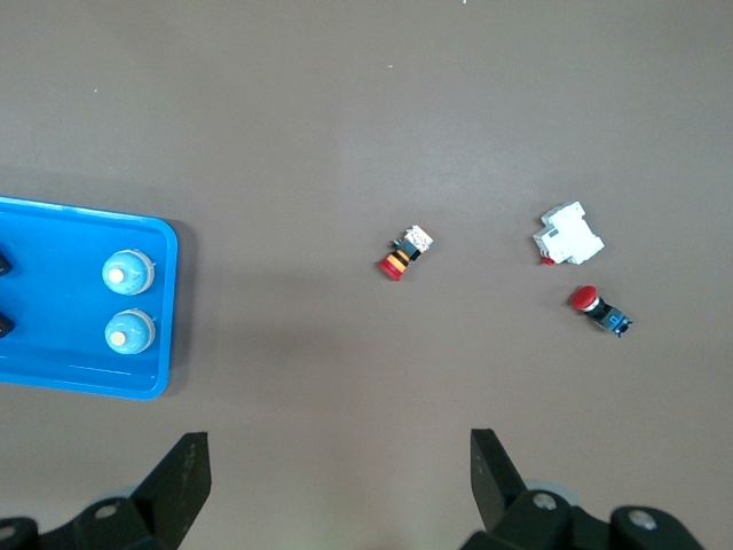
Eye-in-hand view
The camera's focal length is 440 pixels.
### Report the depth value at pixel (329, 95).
around 602 mm

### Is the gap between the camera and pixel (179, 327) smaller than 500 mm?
no

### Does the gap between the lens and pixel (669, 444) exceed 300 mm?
yes

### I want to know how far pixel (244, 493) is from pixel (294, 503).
around 80 mm

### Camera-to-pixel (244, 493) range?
around 687 mm

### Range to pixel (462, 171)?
around 614 mm

